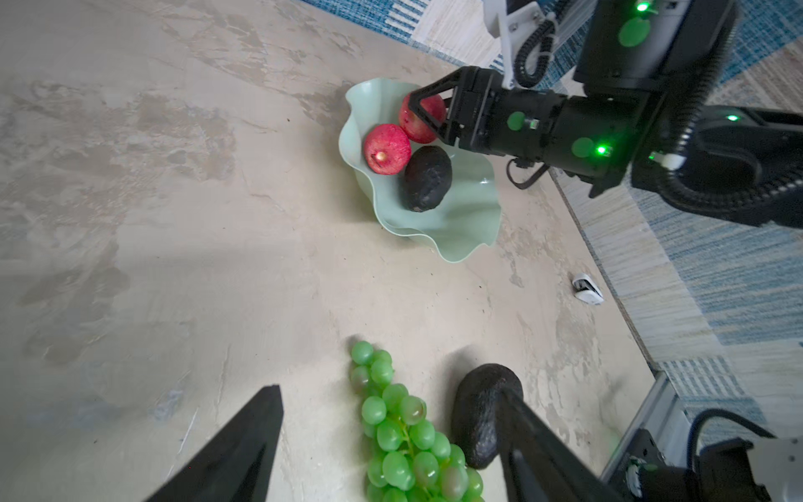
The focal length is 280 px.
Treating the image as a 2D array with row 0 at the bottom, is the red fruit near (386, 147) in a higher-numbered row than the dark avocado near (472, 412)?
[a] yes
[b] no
a

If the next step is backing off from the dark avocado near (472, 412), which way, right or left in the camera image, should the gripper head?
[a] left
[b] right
a

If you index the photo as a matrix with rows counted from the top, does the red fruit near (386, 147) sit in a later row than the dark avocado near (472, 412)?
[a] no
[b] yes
a

